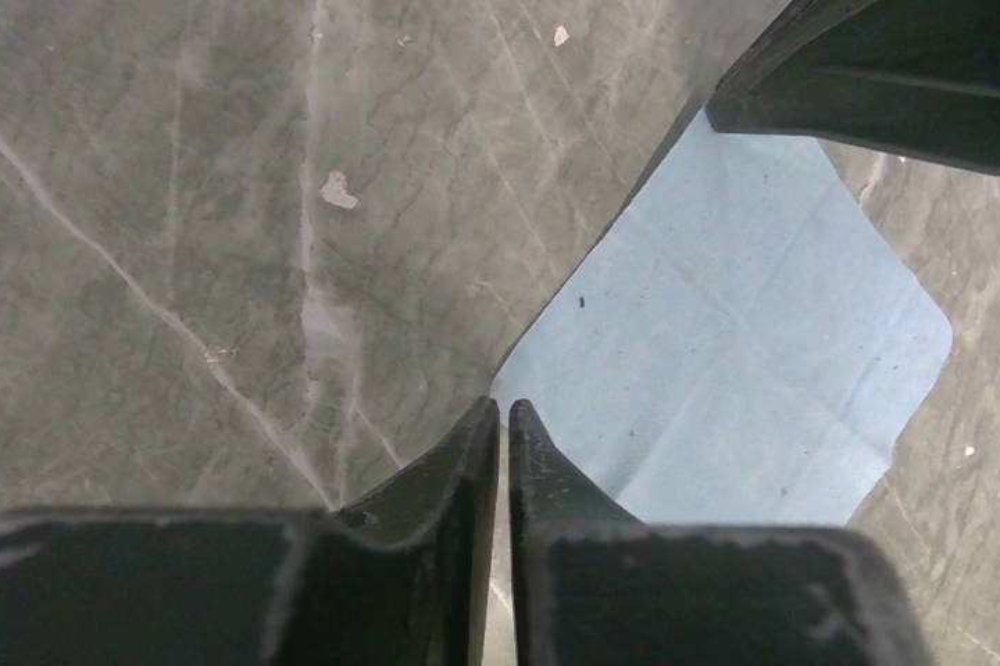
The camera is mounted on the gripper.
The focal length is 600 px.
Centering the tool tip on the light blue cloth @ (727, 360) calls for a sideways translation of 70 millimeters to the right.
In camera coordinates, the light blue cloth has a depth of 193 millimeters.
